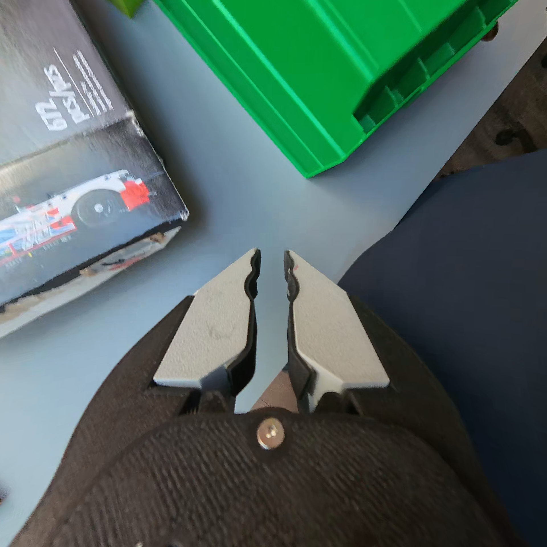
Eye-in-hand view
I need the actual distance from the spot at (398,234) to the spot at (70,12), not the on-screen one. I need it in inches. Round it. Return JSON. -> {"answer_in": 11}
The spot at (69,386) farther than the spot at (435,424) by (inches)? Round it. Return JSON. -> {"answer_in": 5}
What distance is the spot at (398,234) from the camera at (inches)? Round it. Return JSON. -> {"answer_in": 8}
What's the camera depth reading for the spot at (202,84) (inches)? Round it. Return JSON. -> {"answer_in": 8}
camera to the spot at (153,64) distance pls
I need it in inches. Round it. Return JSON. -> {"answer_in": 8}
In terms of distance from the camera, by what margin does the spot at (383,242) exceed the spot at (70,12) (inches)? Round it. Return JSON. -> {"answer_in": 4}
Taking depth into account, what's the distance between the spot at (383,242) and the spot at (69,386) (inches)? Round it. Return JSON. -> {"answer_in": 12}
